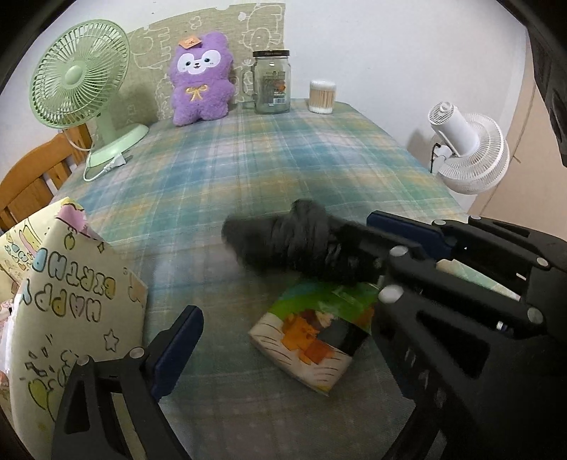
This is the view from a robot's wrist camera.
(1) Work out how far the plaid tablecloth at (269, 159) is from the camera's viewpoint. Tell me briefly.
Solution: It's about 0.256 metres away.
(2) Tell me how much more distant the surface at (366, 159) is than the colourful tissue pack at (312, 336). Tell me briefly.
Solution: Roughly 0.159 metres.
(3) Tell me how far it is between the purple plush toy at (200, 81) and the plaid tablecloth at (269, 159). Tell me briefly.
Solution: Approximately 0.258 metres.
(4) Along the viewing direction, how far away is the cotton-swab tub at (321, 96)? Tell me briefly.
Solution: Roughly 0.363 metres.
